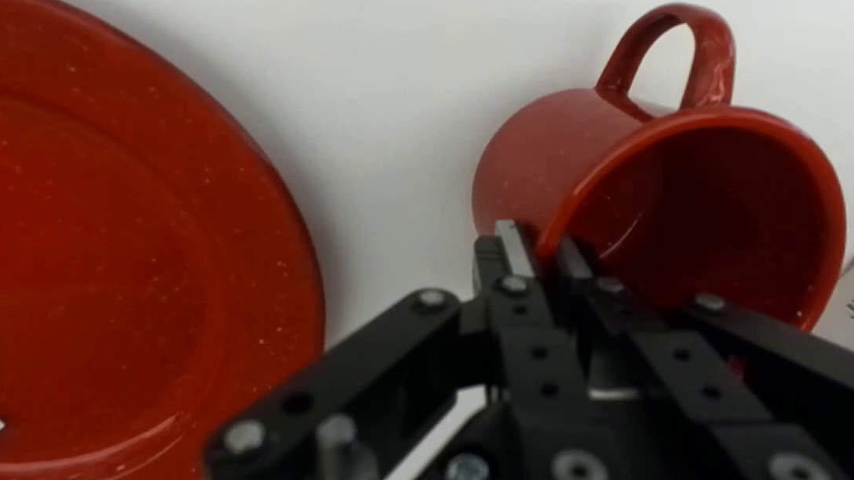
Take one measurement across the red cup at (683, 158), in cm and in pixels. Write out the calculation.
True size ≈ 10.4 cm
Edges: (533, 102), (845, 219)
Apparent size = √((845 - 533)² + (219 - 102)²) = 333 px
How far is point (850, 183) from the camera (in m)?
0.275
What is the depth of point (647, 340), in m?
0.101
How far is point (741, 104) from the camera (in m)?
0.249
